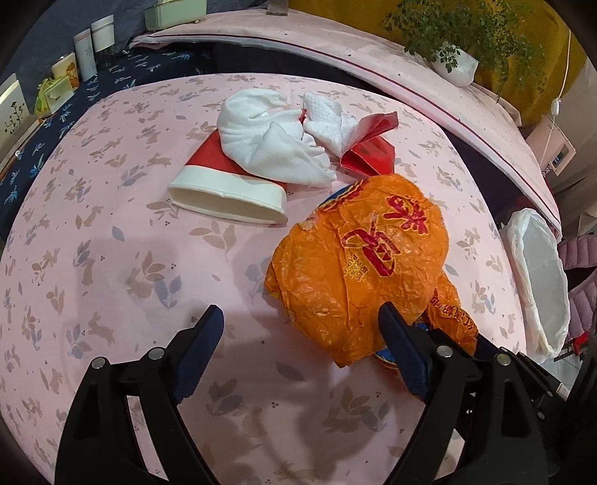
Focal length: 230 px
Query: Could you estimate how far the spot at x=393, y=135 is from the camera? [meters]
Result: 0.261 meters.
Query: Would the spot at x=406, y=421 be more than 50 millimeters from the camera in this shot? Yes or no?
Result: Yes.
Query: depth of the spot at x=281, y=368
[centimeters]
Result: 12.4 centimeters.
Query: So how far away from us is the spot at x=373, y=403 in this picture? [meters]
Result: 0.118 meters.
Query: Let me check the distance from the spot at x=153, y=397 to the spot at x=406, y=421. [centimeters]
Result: 15.8 centimeters.
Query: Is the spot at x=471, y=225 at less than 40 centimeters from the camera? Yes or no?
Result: Yes.
